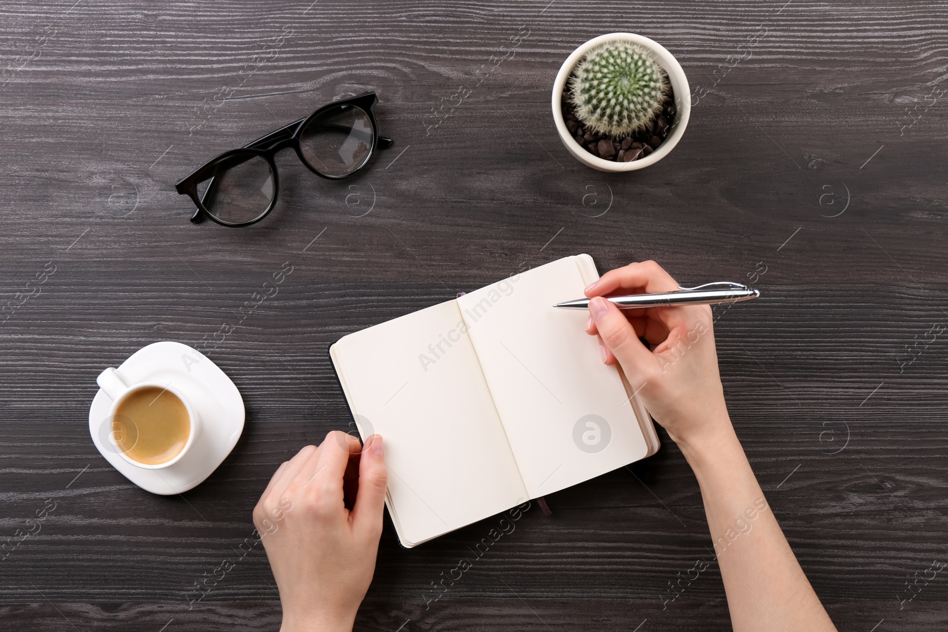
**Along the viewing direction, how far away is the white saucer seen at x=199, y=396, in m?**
0.50

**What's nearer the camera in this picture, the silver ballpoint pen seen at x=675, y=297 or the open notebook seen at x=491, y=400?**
silver ballpoint pen

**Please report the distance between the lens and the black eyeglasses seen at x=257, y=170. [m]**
0.50

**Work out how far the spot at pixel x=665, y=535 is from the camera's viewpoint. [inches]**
20

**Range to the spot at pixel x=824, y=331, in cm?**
51

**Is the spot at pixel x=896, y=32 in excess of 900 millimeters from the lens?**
No.

